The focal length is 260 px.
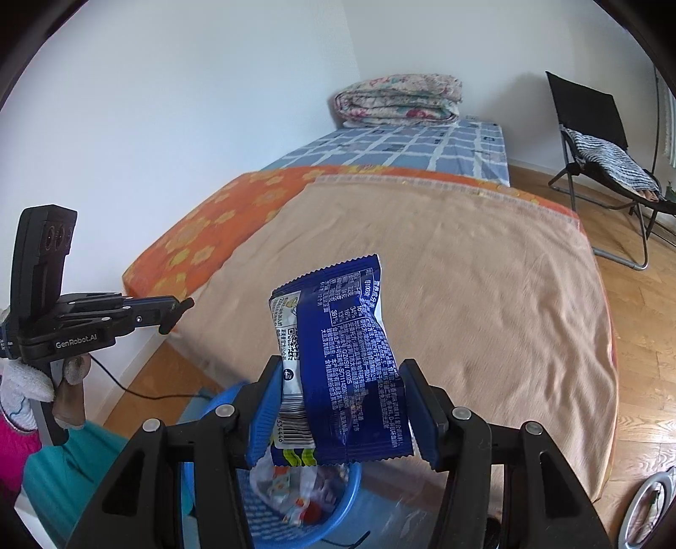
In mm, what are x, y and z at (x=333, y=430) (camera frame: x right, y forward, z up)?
(-3, 100, -58)

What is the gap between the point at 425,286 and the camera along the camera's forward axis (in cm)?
33.1

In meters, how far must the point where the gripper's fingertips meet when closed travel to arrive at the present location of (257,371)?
0.21

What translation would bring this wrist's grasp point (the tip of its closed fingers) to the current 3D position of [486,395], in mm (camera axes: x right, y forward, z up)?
(148, 92, -67)

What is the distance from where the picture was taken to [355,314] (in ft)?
0.38

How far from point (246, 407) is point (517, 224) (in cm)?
49.6

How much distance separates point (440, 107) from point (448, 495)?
1535 mm

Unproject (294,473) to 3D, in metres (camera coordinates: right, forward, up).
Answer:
(-0.083, 0.387, -0.328)

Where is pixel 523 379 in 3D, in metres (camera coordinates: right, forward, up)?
(0.198, 0.219, -0.092)

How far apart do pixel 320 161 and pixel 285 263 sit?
67.0 cm

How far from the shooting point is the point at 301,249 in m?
0.43

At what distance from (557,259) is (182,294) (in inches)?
27.10

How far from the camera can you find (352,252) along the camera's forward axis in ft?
1.33

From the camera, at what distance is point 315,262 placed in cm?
40.5

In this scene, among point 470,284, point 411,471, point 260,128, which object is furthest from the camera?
point 260,128

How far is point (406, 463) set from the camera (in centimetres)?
20.6

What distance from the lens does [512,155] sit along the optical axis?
132.8 centimetres

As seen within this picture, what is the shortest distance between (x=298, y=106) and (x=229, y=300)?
48.05 inches

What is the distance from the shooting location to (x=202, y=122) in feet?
2.39

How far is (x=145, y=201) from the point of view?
659 mm

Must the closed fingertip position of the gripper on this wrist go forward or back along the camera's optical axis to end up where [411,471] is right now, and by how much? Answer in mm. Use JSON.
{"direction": "forward", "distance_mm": 80}

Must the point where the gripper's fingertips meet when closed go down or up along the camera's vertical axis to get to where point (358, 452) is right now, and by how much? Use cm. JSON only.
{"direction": "down", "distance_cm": 3.0}

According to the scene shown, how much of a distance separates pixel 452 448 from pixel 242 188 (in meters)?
0.93

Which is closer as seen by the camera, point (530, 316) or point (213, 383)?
point (530, 316)

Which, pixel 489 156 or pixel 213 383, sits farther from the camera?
pixel 489 156

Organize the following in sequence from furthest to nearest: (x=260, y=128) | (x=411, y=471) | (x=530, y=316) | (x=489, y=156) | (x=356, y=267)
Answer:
(x=260, y=128) > (x=489, y=156) > (x=530, y=316) > (x=411, y=471) > (x=356, y=267)

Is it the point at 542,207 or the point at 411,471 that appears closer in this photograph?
the point at 411,471
